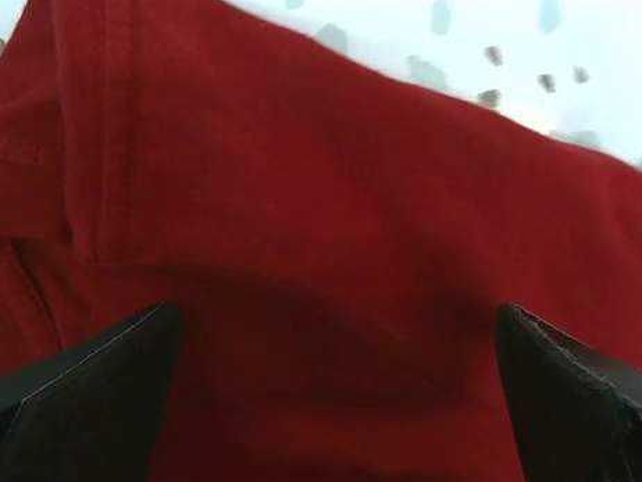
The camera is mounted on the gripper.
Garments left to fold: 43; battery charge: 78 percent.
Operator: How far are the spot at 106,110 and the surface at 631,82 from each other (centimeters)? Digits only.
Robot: 15.7
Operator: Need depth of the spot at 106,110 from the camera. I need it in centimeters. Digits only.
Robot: 13.6
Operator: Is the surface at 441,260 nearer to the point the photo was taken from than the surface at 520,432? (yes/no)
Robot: No.
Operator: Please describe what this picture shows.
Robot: The picture shows a close view of red fabric lying on a white, spotted surface, with two dark gripper fingers at the lower left and lower right edges.
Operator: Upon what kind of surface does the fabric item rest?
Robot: It rests on a white surface marked with grey and dark spots.
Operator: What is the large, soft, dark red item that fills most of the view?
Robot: A piece of red cloth, possibly a garment.
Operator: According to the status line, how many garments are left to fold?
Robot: There are 43 garments left to fold.
